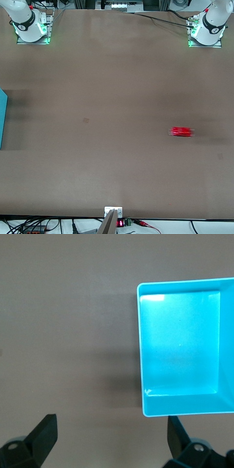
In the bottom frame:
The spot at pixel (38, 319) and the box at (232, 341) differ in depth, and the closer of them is the box at (232, 341).
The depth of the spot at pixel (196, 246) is 0.483m.
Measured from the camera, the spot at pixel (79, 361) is 0.556m away.
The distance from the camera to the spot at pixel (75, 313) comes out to 0.534m.
